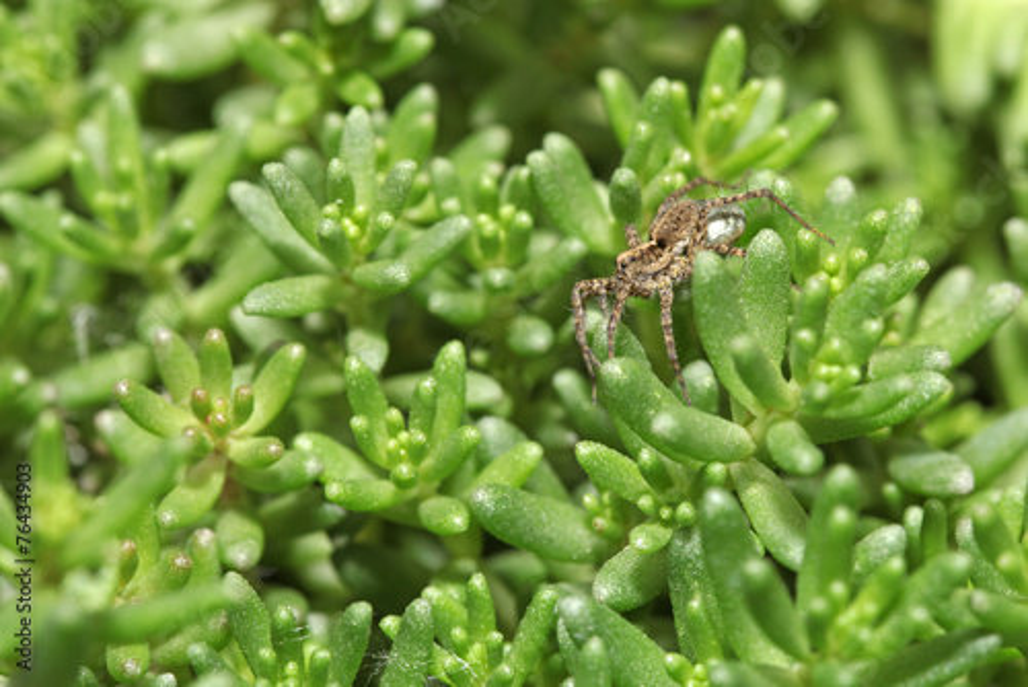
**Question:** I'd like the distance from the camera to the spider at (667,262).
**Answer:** 3.3 inches.

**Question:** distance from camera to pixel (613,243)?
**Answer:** 3.4 inches.

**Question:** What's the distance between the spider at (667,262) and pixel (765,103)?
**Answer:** 0.5 inches.

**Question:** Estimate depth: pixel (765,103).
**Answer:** 3.6 inches.

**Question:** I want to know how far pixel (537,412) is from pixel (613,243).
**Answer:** 0.4 inches.

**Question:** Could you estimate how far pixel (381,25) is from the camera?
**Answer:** 3.6 inches.

